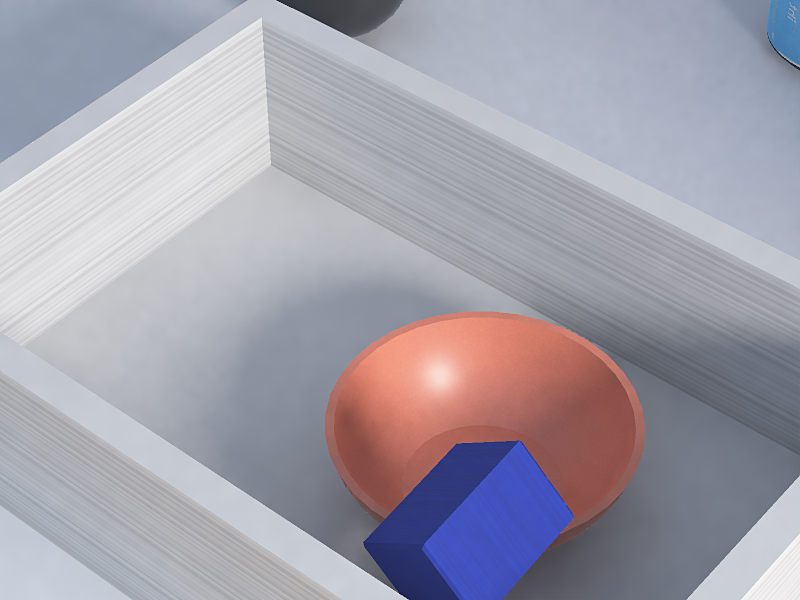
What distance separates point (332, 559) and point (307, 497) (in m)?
0.113

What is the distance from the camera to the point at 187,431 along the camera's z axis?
0.705 m

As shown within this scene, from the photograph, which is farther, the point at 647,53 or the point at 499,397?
the point at 647,53

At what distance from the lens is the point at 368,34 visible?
878mm

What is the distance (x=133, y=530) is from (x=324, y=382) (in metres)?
0.119

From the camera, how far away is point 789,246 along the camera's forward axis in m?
0.777

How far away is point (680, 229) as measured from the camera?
2.205ft

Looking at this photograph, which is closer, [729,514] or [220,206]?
[729,514]

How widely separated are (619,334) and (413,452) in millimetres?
90

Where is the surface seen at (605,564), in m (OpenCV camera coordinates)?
(0.067, 0.086, 0.661)

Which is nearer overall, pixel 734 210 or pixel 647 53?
pixel 734 210

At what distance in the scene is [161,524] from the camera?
610 millimetres

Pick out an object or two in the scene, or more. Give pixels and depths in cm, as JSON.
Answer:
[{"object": "block", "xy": [470, 525], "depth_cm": 58.2}]

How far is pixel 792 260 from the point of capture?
2.166 feet

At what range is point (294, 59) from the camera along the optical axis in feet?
2.496

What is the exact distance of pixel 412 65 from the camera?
862 mm

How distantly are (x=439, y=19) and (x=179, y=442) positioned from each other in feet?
0.884

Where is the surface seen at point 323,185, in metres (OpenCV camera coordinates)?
(-0.030, -0.045, 0.793)
